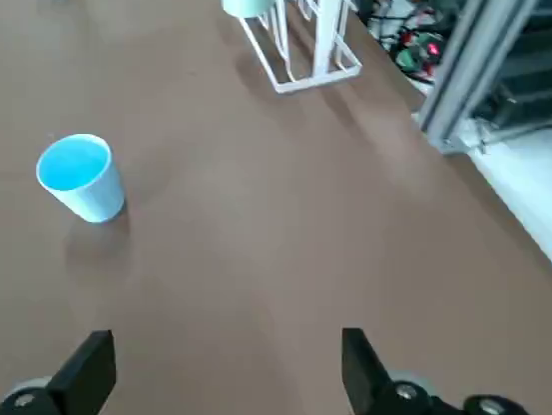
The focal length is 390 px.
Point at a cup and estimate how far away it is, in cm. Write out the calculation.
Pixel: (77, 171)
Opposite edges: (51, 145), (122, 204)
Span in the image = sqrt((122 - 51)^2 + (204 - 145)^2) = 92 px
Real span ≈ 9.9 cm
Distance from the camera = focal length * real span / span in the image = 390 * 9.9 / 92 = 42.0 cm
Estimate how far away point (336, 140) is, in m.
0.513
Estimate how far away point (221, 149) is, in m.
0.511
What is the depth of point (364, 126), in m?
0.526
